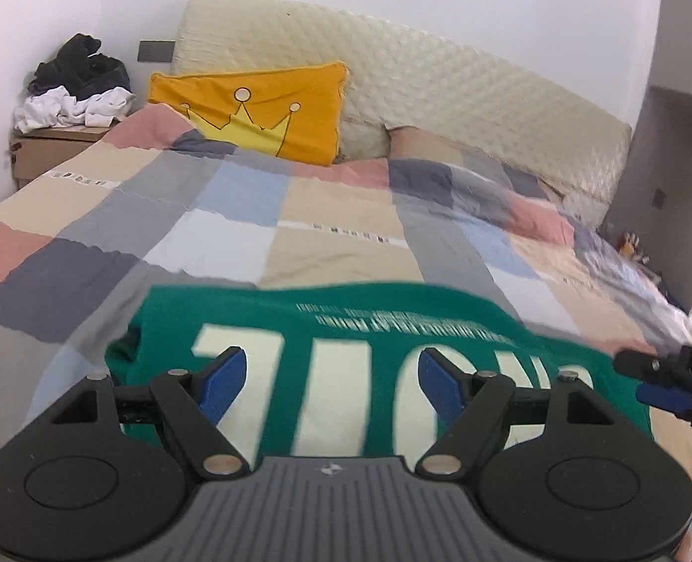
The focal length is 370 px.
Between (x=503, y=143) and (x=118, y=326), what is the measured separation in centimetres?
126.7

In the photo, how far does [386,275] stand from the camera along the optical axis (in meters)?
0.553

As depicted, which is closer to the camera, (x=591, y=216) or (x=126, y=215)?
(x=126, y=215)

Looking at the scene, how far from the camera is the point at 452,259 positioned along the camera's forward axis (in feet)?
2.196

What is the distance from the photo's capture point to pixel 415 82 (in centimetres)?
108.0

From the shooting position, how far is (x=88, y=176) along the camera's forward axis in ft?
1.913

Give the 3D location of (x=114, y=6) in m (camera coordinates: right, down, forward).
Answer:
(-0.908, -1.080, 0.945)

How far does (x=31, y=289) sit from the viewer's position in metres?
0.313

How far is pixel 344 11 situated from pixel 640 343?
124.1cm

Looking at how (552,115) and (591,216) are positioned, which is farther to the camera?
(591,216)

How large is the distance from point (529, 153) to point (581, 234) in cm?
38.3

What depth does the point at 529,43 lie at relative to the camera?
1.033 metres

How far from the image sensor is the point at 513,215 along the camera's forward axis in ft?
2.983

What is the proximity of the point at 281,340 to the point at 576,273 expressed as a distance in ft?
2.855

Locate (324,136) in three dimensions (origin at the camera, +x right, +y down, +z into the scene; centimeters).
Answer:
(-5.8, -41.3, 100.7)

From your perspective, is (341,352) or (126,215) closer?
(341,352)

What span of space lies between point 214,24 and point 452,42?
2.624ft

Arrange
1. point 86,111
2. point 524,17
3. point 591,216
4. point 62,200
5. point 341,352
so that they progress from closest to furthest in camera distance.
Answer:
point 341,352, point 62,200, point 86,111, point 524,17, point 591,216

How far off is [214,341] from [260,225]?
0.411 meters

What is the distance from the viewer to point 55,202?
1.576 ft

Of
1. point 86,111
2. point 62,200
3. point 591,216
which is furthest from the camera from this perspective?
point 591,216

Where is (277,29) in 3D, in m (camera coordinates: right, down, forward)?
(-0.212, -0.803, 0.982)

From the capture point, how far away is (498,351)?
0.269m
